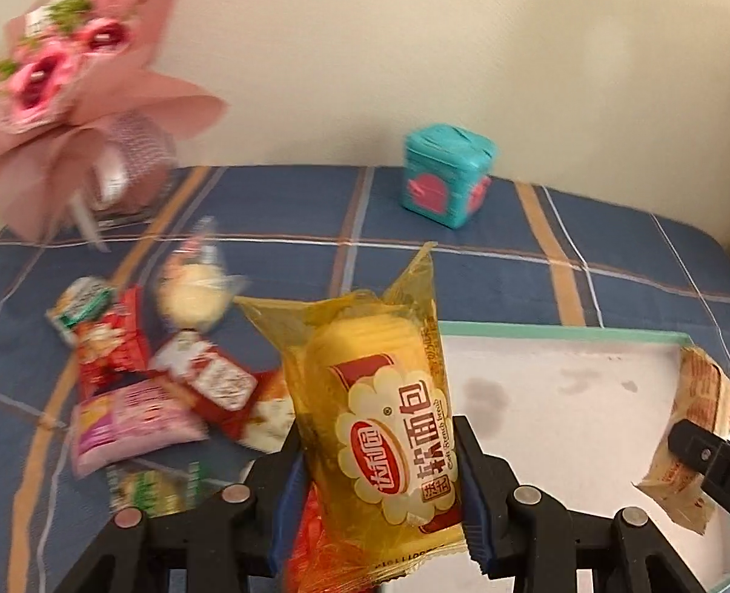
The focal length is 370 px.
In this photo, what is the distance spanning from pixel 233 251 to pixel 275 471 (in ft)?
0.961

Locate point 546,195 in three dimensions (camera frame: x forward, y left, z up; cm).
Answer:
(44.2, -23.9, 13.9)

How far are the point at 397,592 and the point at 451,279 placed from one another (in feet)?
0.821

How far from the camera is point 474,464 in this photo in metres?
0.085

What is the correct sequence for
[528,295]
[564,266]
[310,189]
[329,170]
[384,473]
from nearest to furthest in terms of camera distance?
1. [384,473]
2. [528,295]
3. [564,266]
4. [310,189]
5. [329,170]

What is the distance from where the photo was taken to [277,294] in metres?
0.308

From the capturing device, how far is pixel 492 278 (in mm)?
325

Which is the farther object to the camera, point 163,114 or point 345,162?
point 345,162

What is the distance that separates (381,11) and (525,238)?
0.301 m

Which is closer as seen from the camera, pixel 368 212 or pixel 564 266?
pixel 564 266

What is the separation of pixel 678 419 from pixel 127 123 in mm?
485

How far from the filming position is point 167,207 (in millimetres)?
408

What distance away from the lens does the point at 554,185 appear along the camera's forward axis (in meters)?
0.455

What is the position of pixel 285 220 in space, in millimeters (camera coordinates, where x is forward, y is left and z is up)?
(378, 83, 80)

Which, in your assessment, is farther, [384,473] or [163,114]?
[163,114]

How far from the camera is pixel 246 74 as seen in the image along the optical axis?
383 mm

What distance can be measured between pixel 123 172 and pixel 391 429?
13.33 inches

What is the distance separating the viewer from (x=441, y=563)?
17.3cm

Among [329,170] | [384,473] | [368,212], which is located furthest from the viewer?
[329,170]

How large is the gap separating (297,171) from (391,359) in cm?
41.2

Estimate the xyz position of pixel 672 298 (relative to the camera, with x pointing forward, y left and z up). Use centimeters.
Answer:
(32.3, -35.5, 0.6)

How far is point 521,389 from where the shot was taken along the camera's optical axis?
252 mm

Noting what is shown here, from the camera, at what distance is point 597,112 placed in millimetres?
368
